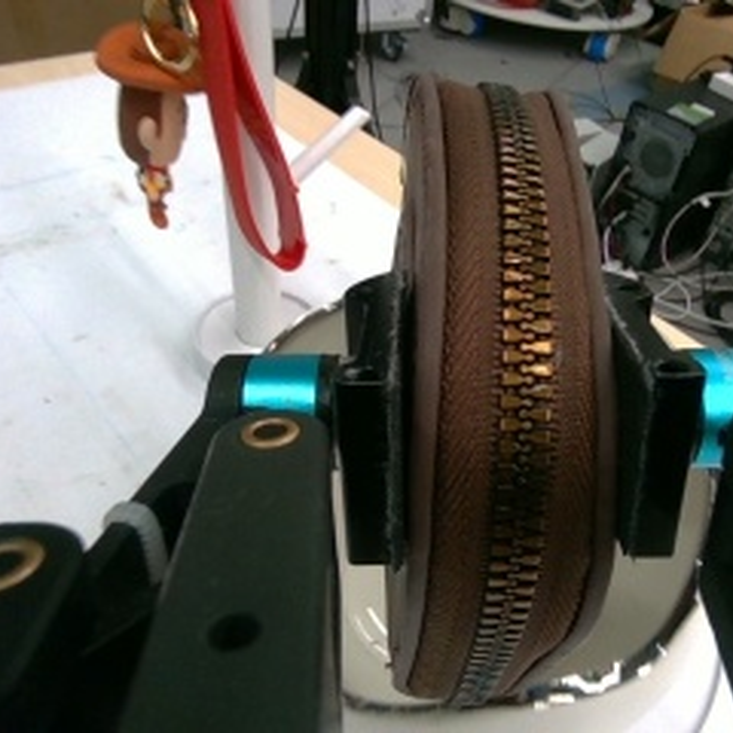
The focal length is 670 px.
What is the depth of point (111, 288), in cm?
32.4
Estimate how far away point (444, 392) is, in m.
0.083
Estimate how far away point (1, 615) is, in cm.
5.1
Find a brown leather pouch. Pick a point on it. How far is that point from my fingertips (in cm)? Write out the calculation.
Where the fingertips would meet: pixel (490, 417), depth ≈ 11.2 cm
Brown leather pouch: pixel (499, 572), depth ≈ 8.7 cm
Ahead = object depth − fingertip depth = 8.7 − 11.2 = -2.5 cm
Right of the fingertips ≈ -0.1 cm
Down from the fingertips ≈ 1.8 cm
Total distance = √(ahead² + right² + down²) = √((-2.5)² + (-0.1)² + 1.8²) = 3.1 cm
